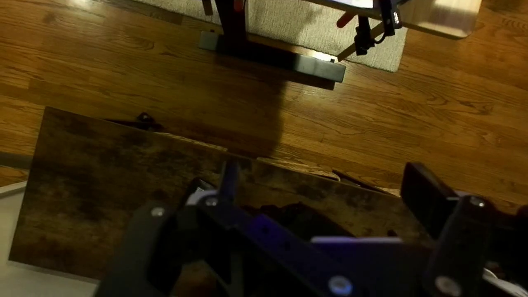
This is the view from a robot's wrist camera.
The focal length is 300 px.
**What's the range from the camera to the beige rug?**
56.3in.

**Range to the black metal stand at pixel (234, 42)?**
52.9in.

